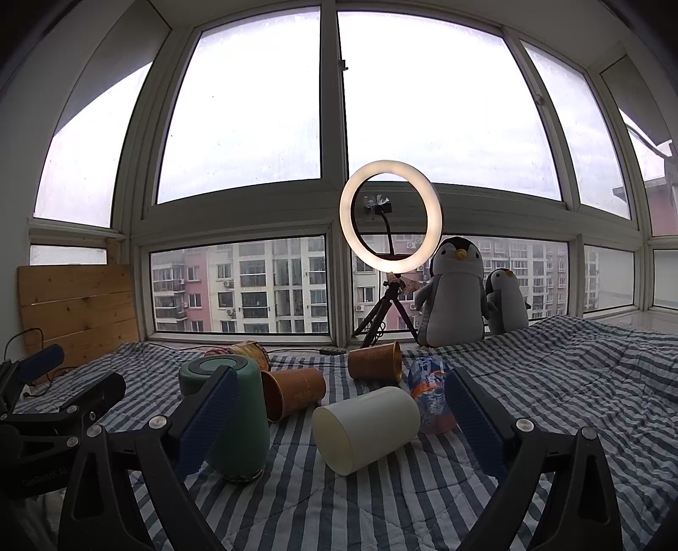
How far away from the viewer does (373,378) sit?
427 millimetres

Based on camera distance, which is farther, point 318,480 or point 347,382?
point 347,382

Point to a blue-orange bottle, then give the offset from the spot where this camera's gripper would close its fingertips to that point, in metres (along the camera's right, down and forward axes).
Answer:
(430, 394), offset (0.098, 0.074, 0.130)

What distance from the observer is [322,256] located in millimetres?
738

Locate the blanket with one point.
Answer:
[572, 382]

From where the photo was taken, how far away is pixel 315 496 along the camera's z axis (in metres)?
0.179

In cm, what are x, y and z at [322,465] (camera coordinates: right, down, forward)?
(-1.8, 17.5, 22.6)

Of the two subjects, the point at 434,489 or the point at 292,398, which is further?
the point at 292,398

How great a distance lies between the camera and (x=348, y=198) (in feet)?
1.927

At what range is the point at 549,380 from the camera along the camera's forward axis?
1.040ft

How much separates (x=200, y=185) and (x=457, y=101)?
3.025ft

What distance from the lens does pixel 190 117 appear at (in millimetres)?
662

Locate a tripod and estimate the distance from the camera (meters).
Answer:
(388, 298), 0.610 meters

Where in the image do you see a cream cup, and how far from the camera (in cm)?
[367,428], 20.8 cm

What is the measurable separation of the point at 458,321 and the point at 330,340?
1.134 ft

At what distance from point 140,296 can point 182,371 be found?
758 mm

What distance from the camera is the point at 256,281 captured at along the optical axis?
753mm

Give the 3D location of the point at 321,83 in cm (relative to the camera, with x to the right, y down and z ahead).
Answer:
(-5.8, -67.2, 63.5)

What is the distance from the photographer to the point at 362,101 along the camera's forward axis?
0.676m

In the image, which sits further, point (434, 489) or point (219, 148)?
point (219, 148)

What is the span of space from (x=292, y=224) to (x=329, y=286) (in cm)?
19.4
